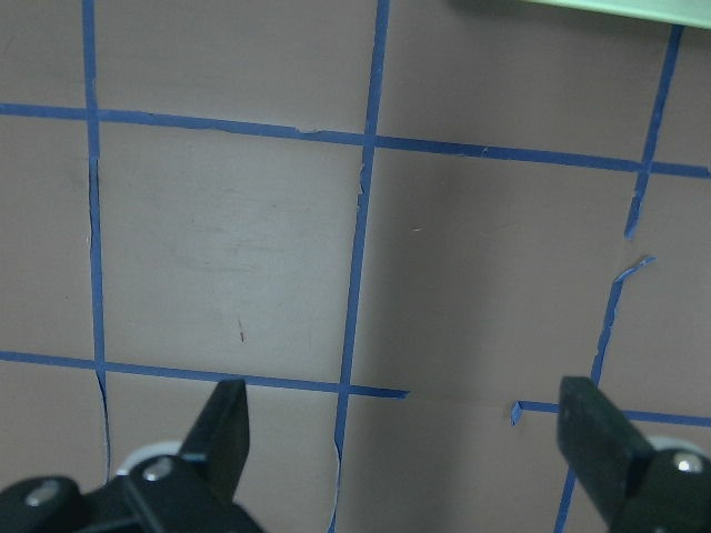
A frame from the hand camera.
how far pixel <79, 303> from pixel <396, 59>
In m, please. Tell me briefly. The straight-line distance between pixel <79, 303> and pixel <396, 59> is 0.363 meters.
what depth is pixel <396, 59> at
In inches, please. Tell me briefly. Pixel <396, 59> is at a depth of 16.7 inches.
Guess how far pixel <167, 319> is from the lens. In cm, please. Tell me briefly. From the lens, pixel <167, 319> is about 48.8 centimeters away.
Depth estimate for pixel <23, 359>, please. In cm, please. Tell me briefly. The estimated depth of pixel <23, 359> from the camera is 50.3 centimeters.
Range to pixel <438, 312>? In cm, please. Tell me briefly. In camera coordinates, pixel <438, 312> has a depth of 48.1 centimeters.
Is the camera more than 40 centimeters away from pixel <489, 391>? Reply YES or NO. YES
